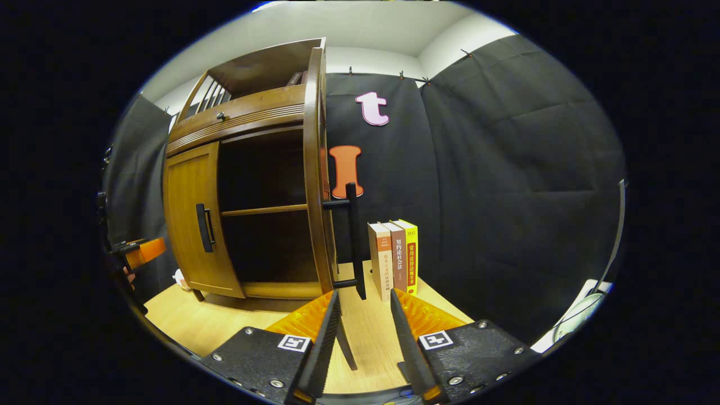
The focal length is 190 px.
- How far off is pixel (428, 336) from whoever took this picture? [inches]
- That's 2.3in.
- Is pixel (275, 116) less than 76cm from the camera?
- Yes.
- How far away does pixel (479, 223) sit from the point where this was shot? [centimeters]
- Estimated at 79.0cm.
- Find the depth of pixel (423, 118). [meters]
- I'd estimate 1.128m.
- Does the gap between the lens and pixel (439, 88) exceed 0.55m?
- Yes.
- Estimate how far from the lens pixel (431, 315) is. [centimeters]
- I'd say 8.3cm.
